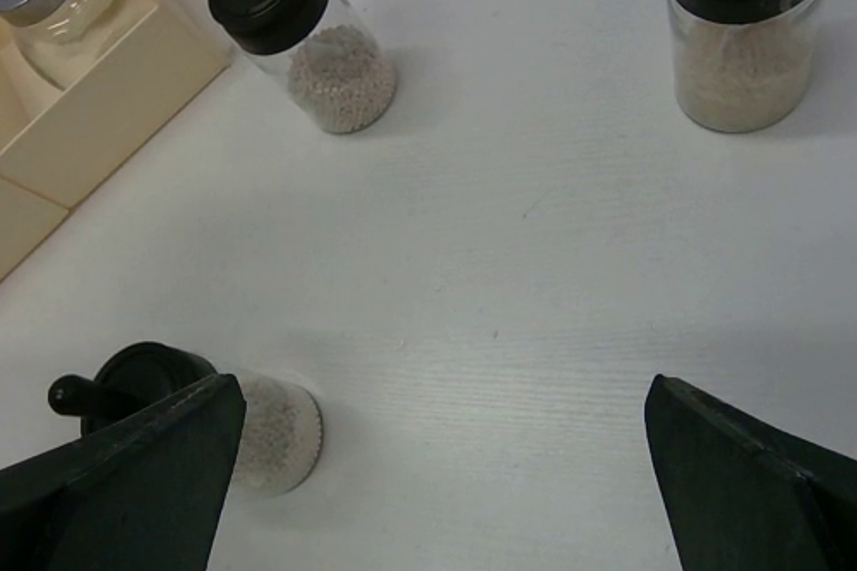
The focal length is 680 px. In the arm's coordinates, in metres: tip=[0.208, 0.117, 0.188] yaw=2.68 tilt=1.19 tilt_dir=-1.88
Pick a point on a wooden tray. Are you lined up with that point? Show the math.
Wooden tray: at (88, 119)
Where the gripper would land if lowered straight down: (589, 456)
Offset right in the picture: about -0.316 m
Offset up in the picture: about 0.229 m
Picture right, in the arm's axes = (cos(yaw), sin(yaw)) = (cos(2.68), sin(2.68)) = (-0.895, 0.445)
Picture up, in the arm's axes = (-sin(yaw), cos(yaw)) = (-0.445, -0.895)
Move = offset right * picture right + offset up * picture up = -0.316 * (-0.895, 0.445) + 0.229 * (-0.445, -0.895) = (0.181, -0.346) m
Target = tip + move = (0.208, 0.117) + (0.181, -0.346) = (0.389, -0.229) m
Distance to move = sqrt(0.181^2 + (-0.346)^2) = 0.390 m
Lined up (within 0.02 m)? 0.390 >= 0.02, so no
